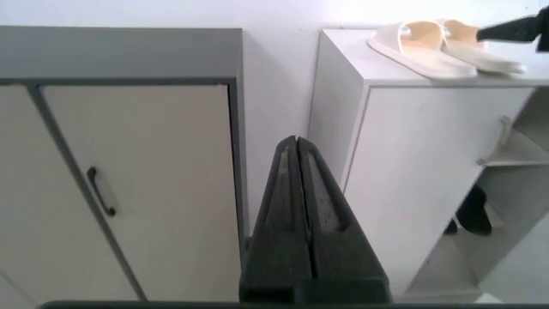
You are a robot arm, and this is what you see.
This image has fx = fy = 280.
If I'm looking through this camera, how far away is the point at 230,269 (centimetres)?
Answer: 53.5 centimetres
